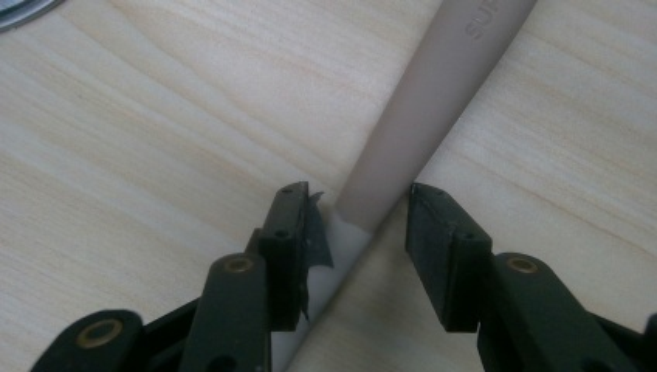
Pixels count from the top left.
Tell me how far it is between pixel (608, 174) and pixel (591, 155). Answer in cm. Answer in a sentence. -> The distance of pixel (608, 174) from pixel (591, 155) is about 0.9cm.
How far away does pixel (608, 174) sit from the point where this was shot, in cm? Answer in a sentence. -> The depth of pixel (608, 174) is 11.4cm.
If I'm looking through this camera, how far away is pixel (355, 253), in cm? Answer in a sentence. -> Looking through the camera, pixel (355, 253) is about 9.1cm away.
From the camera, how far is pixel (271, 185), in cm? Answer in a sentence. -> The camera is separated from pixel (271, 185) by 11.7cm.
